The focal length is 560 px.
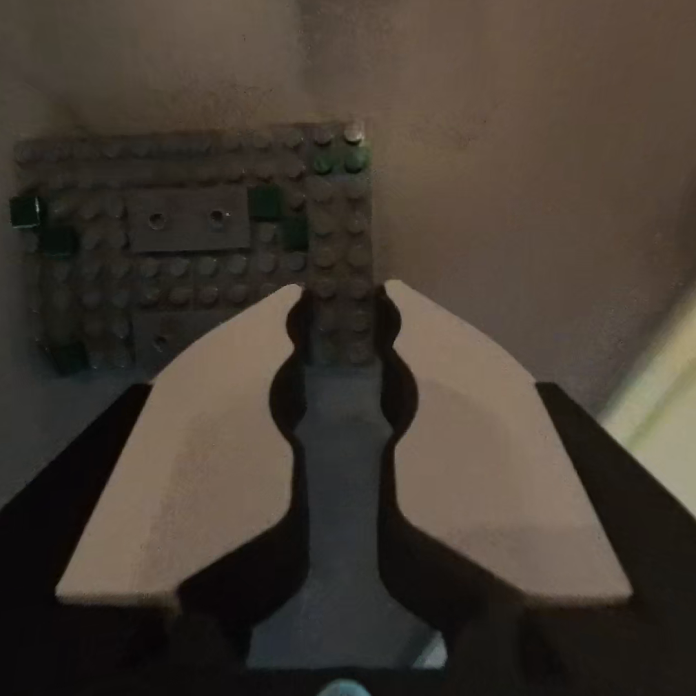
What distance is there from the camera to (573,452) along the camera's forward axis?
8.2 cm

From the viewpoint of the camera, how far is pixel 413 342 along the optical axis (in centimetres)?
10.4

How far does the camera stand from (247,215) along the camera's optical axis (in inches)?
5.67

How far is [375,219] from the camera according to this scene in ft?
0.495

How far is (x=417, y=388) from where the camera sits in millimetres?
94

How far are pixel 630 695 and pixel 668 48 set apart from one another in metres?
0.152

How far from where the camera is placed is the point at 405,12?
143mm

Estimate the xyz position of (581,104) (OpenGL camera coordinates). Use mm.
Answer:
(62, 65, -145)

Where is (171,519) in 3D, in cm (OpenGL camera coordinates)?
(-2.3, -2.2, -7.2)

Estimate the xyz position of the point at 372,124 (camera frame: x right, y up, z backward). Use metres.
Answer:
(0.007, 0.061, -0.148)

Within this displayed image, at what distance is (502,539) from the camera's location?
70 millimetres

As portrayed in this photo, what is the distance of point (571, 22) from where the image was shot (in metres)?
0.142

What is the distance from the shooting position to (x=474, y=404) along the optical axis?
91 mm
